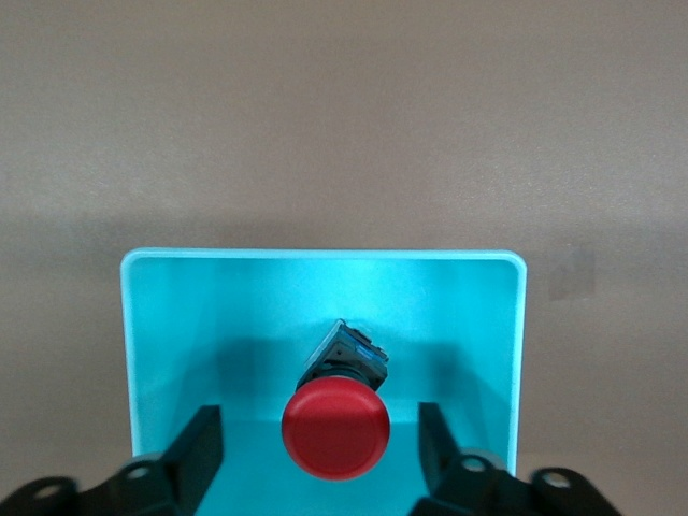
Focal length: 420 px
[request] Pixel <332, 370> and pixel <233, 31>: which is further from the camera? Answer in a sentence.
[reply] Checking pixel <332, 370> against pixel <233, 31>, the farther from the camera turns out to be pixel <233, 31>.
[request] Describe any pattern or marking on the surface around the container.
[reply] It is mostly plain, with a faint darker patch to the right of the container.
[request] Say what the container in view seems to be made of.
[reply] It seems to be made of plastic.
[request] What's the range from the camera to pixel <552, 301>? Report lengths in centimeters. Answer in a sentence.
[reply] Pixel <552, 301> lies at roughly 22.0 centimetres from the camera.
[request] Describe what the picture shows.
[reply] A push button with a round red head and a black body lies in a bright cyan tray on a plain brownish-grey surface, with two black gripper fingers reaching in from the bottom of the view.
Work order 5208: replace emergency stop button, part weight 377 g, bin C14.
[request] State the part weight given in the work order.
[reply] 377 g
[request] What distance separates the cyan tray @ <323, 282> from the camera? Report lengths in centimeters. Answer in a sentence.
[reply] By my estimate, the cyan tray @ <323, 282> is 22.9 centimetres from the camera.
